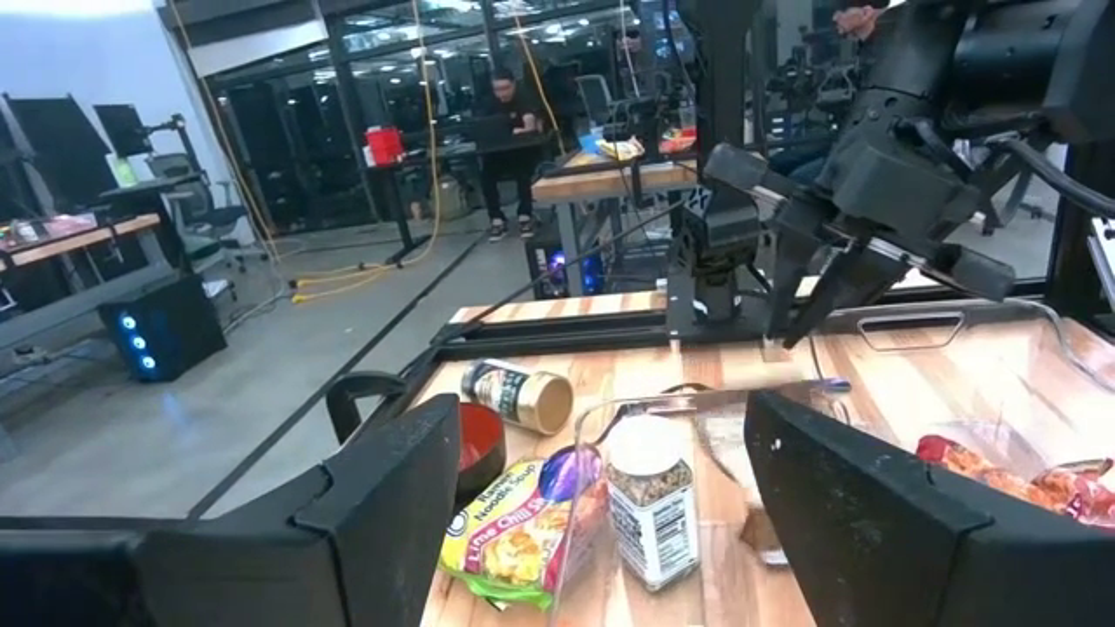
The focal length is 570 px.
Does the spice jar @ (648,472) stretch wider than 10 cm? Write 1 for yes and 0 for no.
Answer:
0
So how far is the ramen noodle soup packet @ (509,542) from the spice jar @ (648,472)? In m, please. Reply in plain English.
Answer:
From the ramen noodle soup packet @ (509,542) to the spice jar @ (648,472) it is 0.113 m.
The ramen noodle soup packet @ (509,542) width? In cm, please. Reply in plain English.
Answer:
The true width of the ramen noodle soup packet @ (509,542) is 9.0 cm.
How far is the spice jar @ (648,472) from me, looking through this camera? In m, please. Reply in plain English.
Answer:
The spice jar @ (648,472) has a depth from the camera of 0.333 m.
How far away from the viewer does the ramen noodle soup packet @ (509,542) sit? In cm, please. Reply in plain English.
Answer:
Looking through the camera, the ramen noodle soup packet @ (509,542) is about 37.7 cm away.
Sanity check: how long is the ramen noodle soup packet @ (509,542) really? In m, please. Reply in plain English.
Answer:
Tip to tip, the ramen noodle soup packet @ (509,542) measures about 0.139 m.
